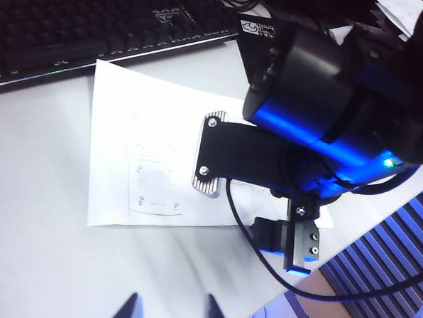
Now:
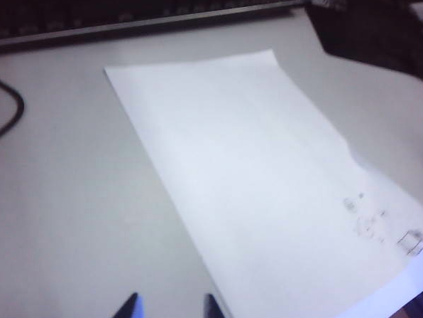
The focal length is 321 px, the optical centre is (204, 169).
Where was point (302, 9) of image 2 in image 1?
[233, 41]
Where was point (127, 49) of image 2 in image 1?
[64, 93]
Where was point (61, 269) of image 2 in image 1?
[5, 312]
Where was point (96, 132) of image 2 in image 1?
[34, 182]
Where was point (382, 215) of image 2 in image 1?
hidden
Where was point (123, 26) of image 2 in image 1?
[59, 73]
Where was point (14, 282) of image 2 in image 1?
out of view
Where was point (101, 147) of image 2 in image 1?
[39, 196]
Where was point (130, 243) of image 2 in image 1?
[64, 284]
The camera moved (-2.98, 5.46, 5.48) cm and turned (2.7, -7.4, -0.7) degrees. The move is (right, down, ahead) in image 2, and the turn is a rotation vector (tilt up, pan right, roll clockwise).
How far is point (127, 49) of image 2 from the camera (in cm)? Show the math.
Match in image 1: (64, 93)
Lens distortion: small
With the camera's turn undone = (64, 93) rotated by (-2.7, 7.4, 0.7) degrees = (113, 111)
Parallax in y = 111 - 49 = 62 px
Pixels from centre = 111 - 169 = -58 px
Depth = (focal length × move down - pixels from centre × move ahead) / parallax = (321 × 5.46 - (-58) × 5.48) / 62 = (1752.66 - (-317.84)) / 62 = 2070.5 / 62 = 33.4 cm
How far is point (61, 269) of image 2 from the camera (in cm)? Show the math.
Match in image 1: (5, 312)
Lens distortion: small
With the camera's turn undone = (5, 312) rotated by (-2.7, 7.4, 0.7) degrees = (53, 318)
Parallax in y = 318 - 269 = 49 px
Pixels from centre = 318 - 169 = 149 px
Depth = (focal length × move down - pixels from centre × move ahead) / parallax = (321 × 5.46 - 149 × 5.48) / 49 = (1752.66 - 816.52) / 49 = 936.14 / 49 = 19.1 cm
